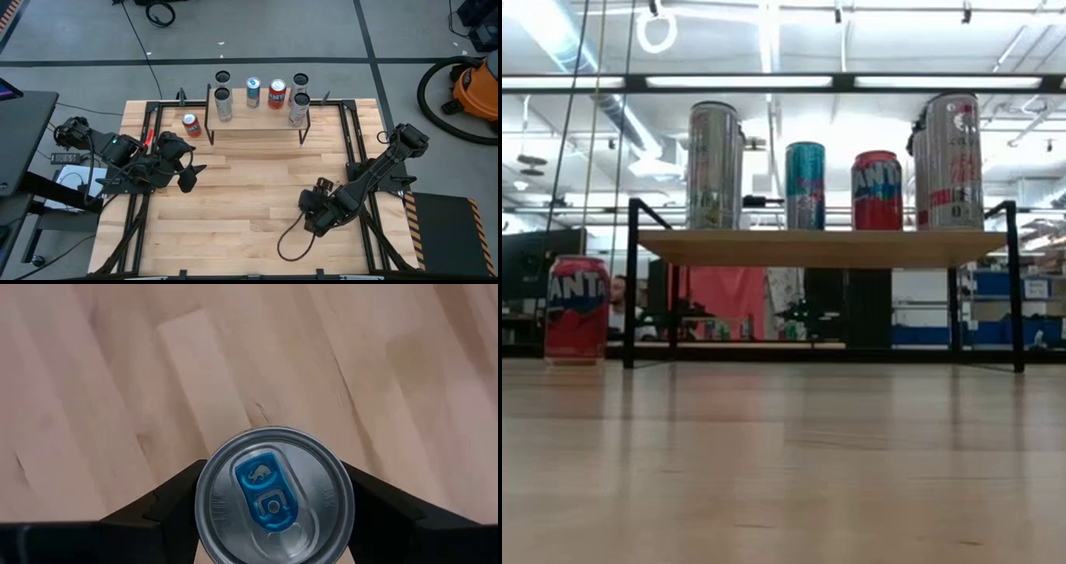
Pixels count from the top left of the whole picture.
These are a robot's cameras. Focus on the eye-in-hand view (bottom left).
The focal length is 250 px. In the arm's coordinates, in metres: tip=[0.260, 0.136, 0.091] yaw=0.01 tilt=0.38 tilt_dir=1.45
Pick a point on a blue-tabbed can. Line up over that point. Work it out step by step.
Blue-tabbed can: at (272, 494)
Spot straight below the gripper: (271, 468)
Offset right in the picture ≈ -0.004 m
Offset up in the picture ≈ -0.004 m
Picture right, in the arm's axes = (cos(yaw), sin(yaw)) = (cos(0.01), sin(0.01)) = (1.000, 0.010)
Picture up, in the arm's axes = (-sin(yaw), cos(yaw)) = (-0.010, 1.000)
Move = offset right × picture right + offset up × picture up = -0.004 × (1.000, 0.010) + (-0.004) × (-0.010, 1.000) = (-0.004, -0.004) m
Target = tip + move = (0.260, 0.136) + (-0.004, -0.004) = (0.256, 0.132) m
Distance to move = √((-0.004)² + (-0.004)²) = 0.006 m
Lined up already (within 0.02 m)? 0.006 < 0.02, so yes
